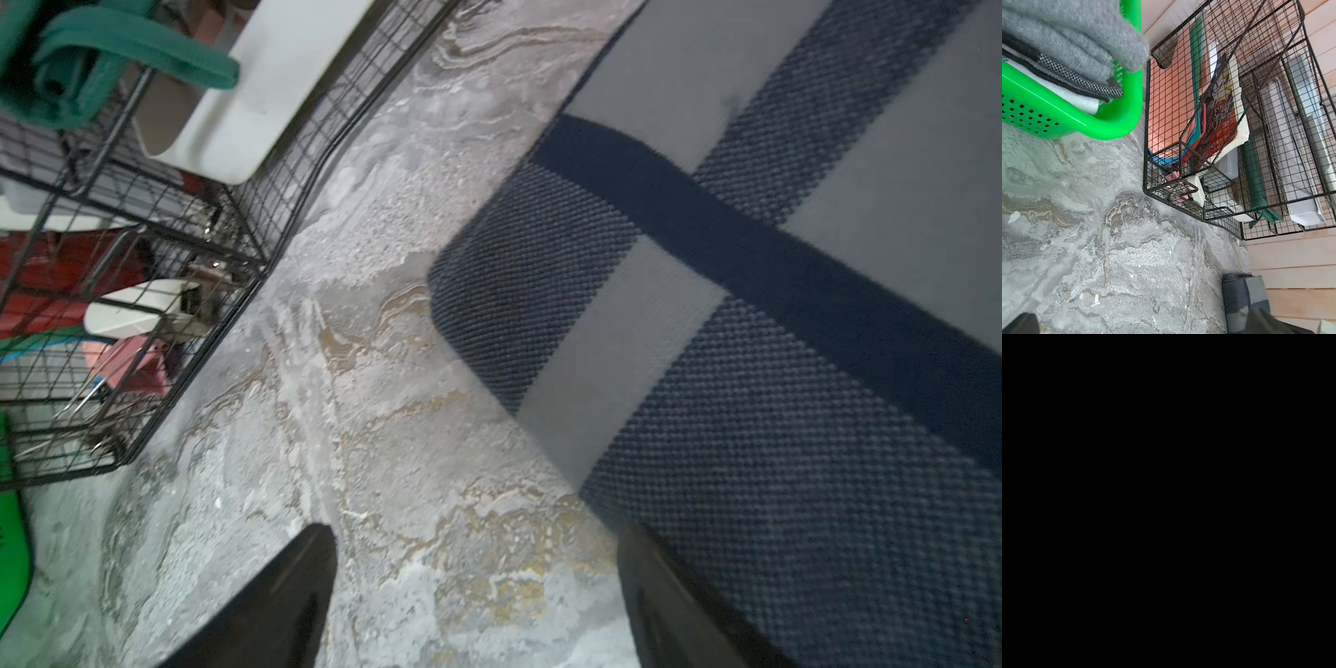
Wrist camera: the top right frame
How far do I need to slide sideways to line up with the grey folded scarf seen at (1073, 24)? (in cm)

left by 4.7 centimeters

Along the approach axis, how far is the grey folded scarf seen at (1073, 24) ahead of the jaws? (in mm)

120 millimeters

